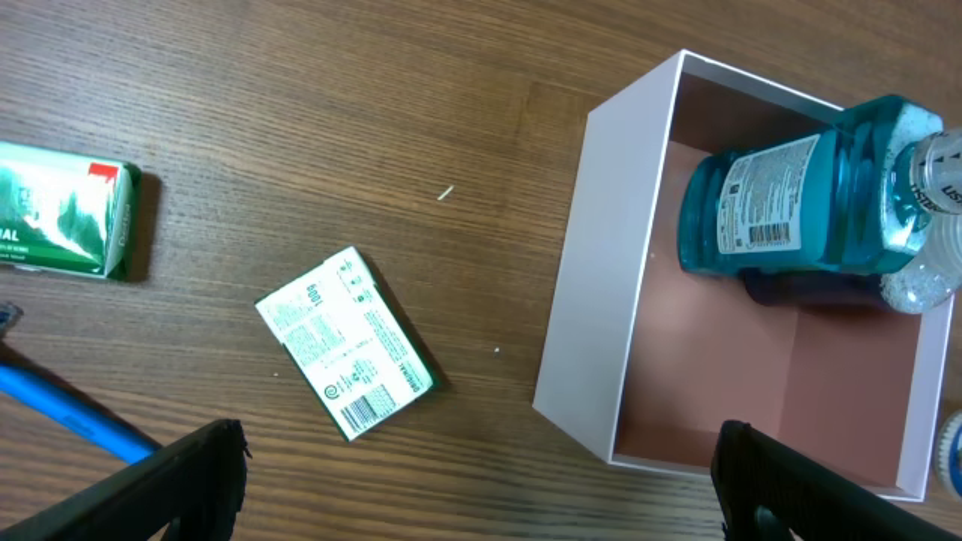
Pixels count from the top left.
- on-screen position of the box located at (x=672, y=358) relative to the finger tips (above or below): above
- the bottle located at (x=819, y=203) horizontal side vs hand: right
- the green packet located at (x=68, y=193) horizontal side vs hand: left
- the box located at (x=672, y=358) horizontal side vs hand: right
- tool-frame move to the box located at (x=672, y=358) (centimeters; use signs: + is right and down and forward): (12.7, 12.2, 19.4)
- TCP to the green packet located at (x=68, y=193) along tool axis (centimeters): 14.0
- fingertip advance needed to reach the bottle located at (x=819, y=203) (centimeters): 14.4
